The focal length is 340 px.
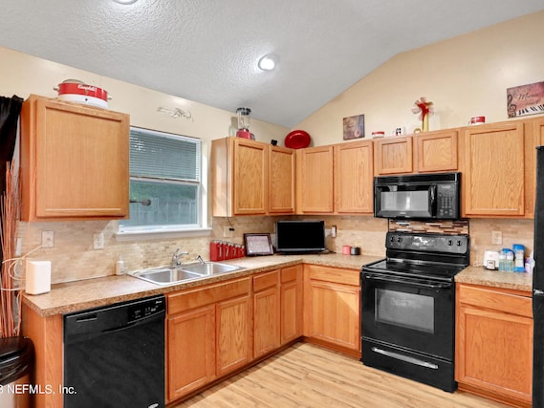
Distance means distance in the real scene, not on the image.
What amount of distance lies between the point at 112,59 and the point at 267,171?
1.78 metres

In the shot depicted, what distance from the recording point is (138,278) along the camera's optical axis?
265 centimetres

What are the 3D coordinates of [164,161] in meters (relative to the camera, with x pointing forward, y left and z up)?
(3.21, 1.02, 0.41)

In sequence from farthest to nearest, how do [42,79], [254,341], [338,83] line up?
1. [338,83]
2. [254,341]
3. [42,79]

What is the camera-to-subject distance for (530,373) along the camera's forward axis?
2.35 m

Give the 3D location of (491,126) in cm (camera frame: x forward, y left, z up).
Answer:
(276, -181, 64)

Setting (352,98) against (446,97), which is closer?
(446,97)

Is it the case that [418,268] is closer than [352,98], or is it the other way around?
[418,268]

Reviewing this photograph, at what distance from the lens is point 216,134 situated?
3598 mm

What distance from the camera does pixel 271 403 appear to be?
98.6 inches

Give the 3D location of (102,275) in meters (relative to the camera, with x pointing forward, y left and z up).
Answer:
(2.69, 1.34, -0.57)

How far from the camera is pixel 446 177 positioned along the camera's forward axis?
117 inches

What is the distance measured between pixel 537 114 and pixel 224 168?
2.80m

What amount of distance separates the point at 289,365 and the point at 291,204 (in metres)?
1.75

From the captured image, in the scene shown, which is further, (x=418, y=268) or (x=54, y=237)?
(x=418, y=268)

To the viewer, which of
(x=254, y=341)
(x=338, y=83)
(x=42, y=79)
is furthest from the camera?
(x=338, y=83)

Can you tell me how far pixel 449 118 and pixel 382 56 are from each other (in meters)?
0.98

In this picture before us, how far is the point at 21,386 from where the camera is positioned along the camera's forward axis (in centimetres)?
191

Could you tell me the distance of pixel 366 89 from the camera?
3.81 metres

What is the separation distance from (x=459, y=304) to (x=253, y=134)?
2.68m

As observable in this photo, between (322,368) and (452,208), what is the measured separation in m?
1.83

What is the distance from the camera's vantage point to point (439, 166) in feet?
9.97

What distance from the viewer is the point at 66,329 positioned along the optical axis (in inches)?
74.2
